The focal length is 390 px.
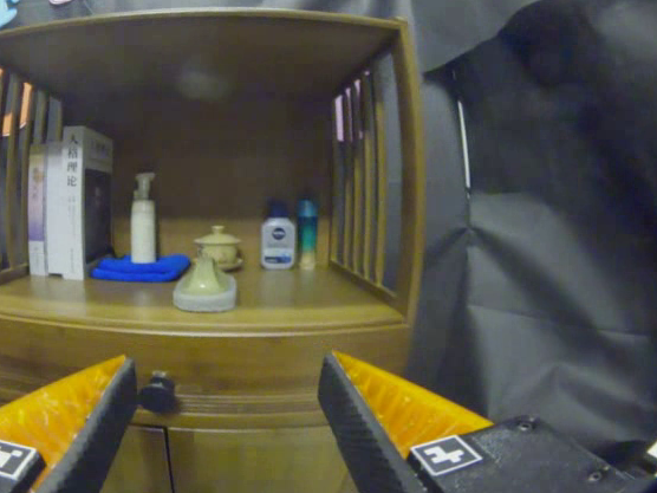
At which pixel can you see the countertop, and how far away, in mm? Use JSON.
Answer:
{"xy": [290, 298], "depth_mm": 502}

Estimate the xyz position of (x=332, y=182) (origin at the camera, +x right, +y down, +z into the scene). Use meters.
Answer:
(0.011, -0.138, 0.730)

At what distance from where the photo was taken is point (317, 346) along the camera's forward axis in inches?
15.67

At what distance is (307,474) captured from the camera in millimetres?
434

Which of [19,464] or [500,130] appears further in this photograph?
[500,130]

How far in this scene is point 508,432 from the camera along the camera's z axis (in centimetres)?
8.6

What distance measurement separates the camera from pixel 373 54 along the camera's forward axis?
18.27 inches

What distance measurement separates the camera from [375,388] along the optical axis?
0.425ft

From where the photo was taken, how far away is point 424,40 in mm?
981

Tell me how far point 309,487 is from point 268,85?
0.724 metres

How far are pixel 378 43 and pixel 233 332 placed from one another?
42.5 centimetres

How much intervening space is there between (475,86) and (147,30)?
37.03 inches

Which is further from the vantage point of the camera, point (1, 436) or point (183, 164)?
point (183, 164)

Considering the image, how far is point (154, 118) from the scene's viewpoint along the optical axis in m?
0.642

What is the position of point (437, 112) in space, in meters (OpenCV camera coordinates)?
(0.337, -0.426, 1.035)

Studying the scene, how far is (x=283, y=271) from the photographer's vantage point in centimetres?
67.5

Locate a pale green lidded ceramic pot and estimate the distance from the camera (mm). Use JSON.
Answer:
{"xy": [206, 286], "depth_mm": 417}

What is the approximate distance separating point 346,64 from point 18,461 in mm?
584

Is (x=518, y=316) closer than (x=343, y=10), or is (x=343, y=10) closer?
(x=518, y=316)
